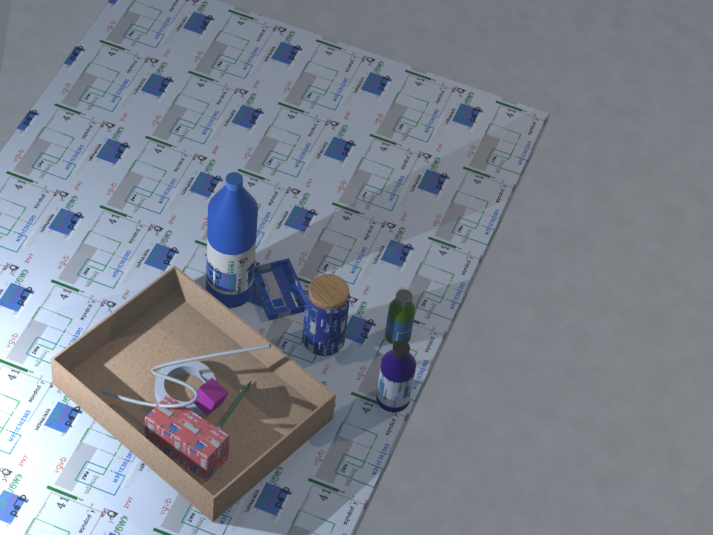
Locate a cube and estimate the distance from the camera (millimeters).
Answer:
(210,396), 3279 millimeters

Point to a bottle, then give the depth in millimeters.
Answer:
(400, 317), 3401 millimeters

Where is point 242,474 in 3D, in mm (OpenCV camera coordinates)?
(-191, 347, 3179)

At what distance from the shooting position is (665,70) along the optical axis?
17.255ft

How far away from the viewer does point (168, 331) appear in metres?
3.44

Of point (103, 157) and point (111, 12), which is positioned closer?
point (103, 157)

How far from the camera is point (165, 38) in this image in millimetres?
3911

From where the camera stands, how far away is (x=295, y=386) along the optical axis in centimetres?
337.6

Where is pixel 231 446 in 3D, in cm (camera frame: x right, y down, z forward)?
(-21.8, 31.2, 329.6)

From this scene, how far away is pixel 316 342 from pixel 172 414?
0.31m

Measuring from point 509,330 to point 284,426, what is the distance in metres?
1.42

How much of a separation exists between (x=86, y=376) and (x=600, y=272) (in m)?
1.81

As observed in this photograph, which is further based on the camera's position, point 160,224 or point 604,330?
point 604,330

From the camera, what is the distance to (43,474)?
3.23 metres

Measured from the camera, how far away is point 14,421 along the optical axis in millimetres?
3297

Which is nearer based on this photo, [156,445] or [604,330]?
[156,445]

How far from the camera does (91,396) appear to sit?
326.0cm

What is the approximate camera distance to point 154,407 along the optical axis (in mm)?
3335

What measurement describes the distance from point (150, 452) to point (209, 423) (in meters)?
0.11
